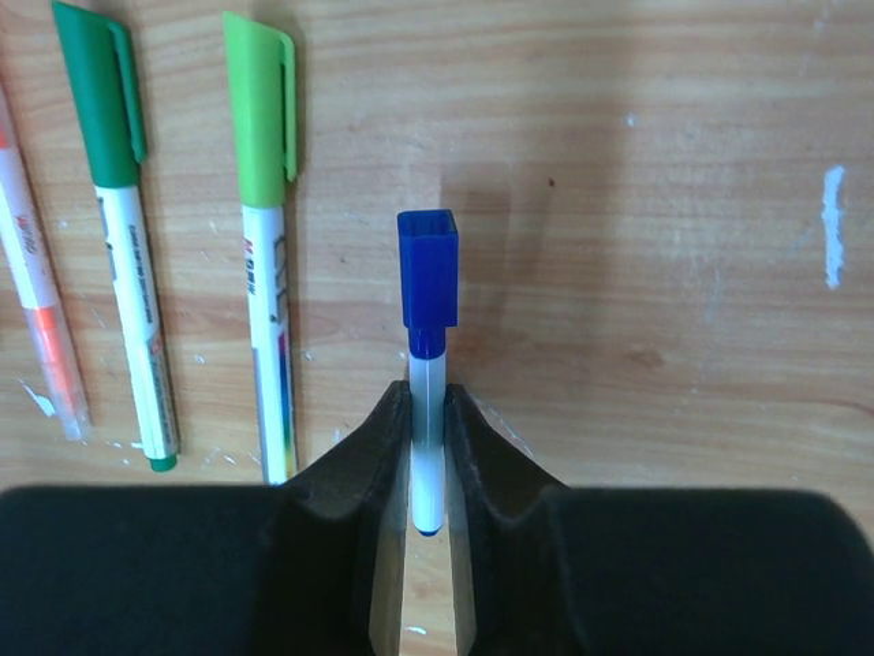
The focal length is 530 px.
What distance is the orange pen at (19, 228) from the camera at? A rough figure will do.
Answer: 6 in.
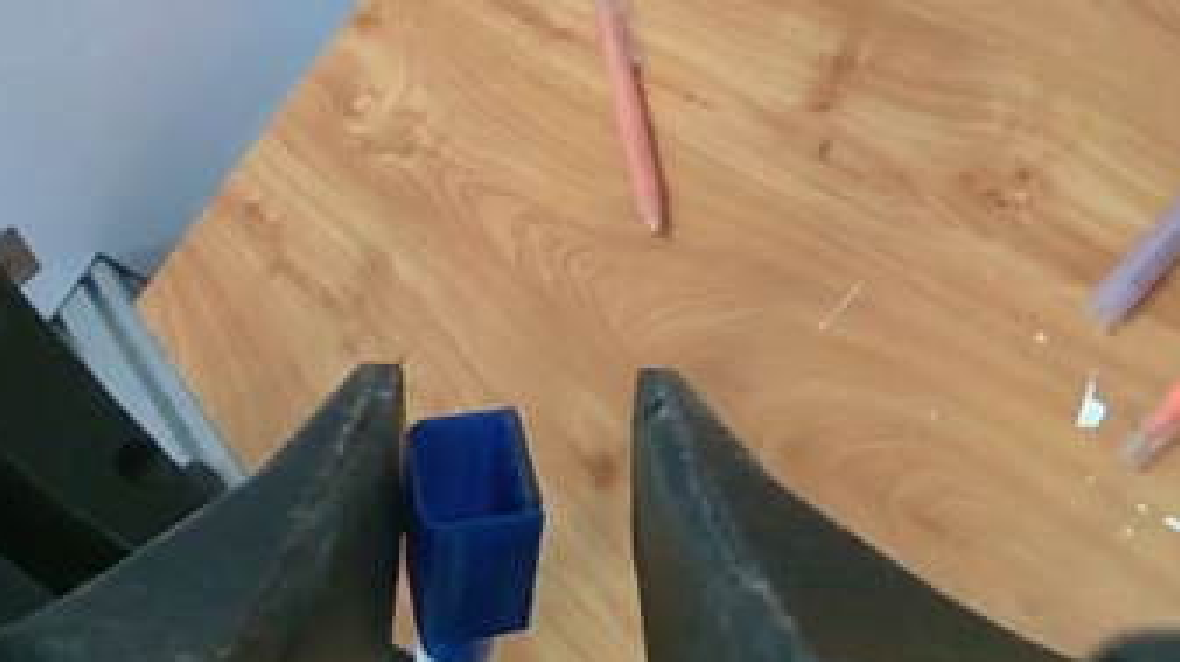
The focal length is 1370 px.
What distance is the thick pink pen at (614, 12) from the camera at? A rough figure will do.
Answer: 24 in.
